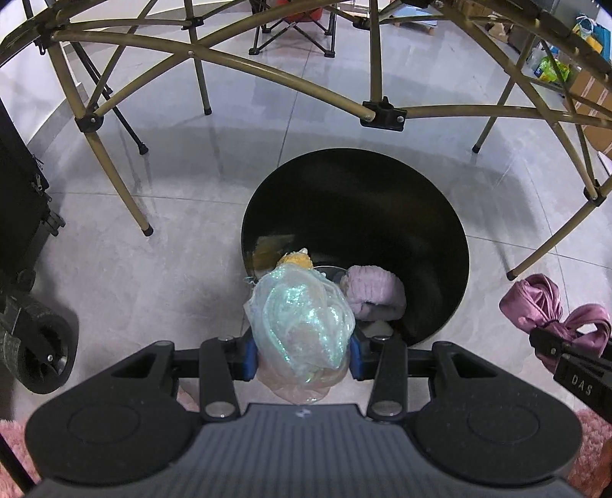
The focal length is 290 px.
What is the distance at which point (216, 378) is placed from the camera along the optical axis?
7.3 cm

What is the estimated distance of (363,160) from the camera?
0.30m

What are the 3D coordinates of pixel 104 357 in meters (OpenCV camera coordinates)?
(-0.384, 0.193, 0.422)

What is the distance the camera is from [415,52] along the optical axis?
42.20 inches

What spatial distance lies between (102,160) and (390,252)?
0.46m

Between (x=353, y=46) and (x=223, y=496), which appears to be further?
(x=353, y=46)

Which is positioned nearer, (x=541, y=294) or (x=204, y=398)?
(x=204, y=398)

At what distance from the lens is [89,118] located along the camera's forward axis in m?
0.27

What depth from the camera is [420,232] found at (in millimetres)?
320

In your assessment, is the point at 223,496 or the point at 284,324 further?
the point at 284,324

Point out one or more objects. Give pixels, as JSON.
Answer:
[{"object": "crumpled iridescent film wad", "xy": [303, 322]}]

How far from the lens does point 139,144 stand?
63.6 centimetres

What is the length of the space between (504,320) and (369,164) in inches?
18.39

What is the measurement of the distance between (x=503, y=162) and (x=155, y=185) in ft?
3.31

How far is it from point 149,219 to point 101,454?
622mm

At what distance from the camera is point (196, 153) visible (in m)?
0.66

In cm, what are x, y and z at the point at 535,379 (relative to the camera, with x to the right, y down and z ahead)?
(50.9, 27.2, 43.1)

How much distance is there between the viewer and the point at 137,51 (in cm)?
104.0
